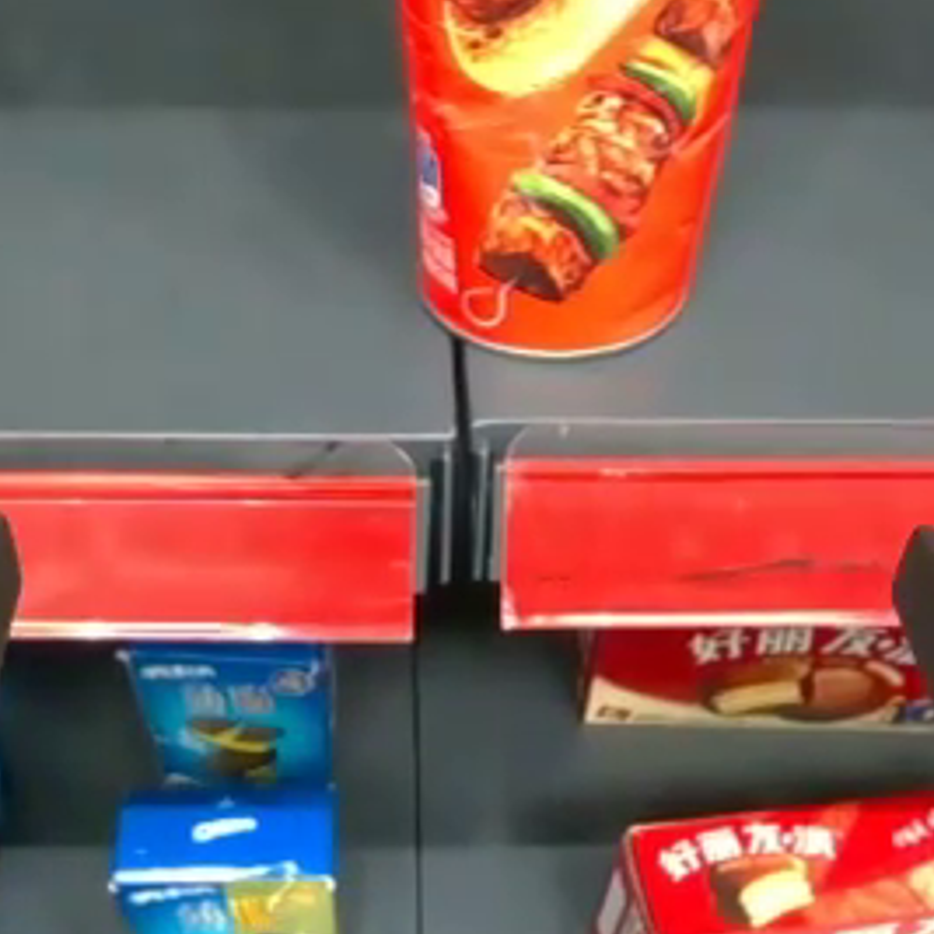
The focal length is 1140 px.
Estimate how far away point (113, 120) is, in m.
0.35
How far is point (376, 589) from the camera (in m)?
0.28
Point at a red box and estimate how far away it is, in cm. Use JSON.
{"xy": [788, 907], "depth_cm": 51.5}
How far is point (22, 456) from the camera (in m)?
0.27
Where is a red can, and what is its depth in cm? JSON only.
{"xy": [578, 57], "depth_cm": 23.7}
